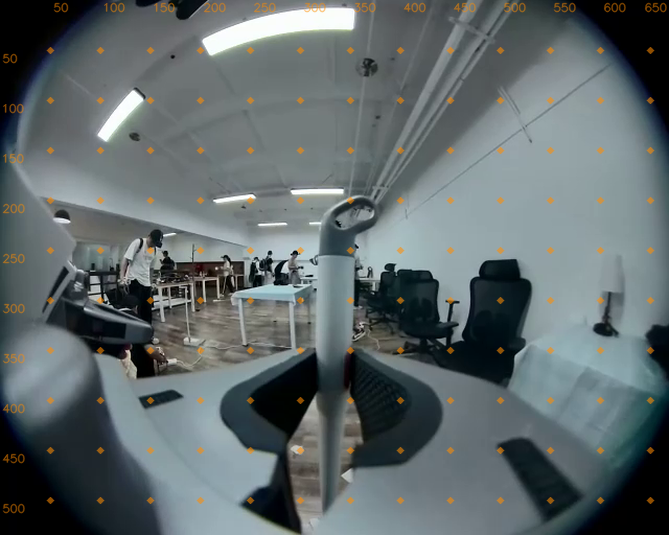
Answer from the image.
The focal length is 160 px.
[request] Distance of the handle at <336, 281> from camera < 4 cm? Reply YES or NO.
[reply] NO
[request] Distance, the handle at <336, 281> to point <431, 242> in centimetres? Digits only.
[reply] 254
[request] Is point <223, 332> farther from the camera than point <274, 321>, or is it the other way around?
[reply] point <274, 321>
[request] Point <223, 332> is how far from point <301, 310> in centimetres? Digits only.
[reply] 191
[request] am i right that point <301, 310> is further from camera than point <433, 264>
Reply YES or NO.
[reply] YES
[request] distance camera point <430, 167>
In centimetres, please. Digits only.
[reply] 200
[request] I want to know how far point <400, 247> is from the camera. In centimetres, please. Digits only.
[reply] 330
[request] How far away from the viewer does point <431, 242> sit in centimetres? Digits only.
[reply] 215
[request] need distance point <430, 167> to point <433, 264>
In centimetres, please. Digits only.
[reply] 153
